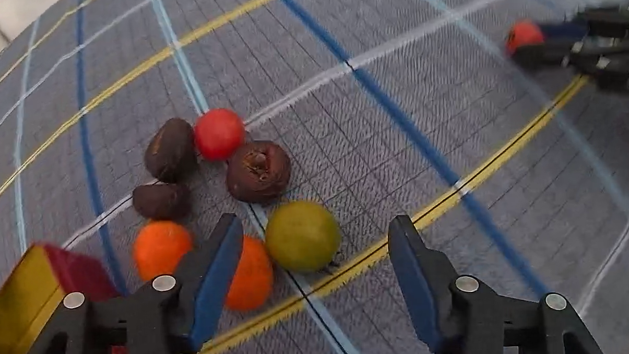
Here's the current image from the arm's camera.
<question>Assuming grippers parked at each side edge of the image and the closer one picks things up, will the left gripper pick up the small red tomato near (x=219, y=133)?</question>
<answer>yes</answer>
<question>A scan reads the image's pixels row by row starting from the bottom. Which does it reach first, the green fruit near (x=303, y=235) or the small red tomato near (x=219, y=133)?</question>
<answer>the green fruit</answer>
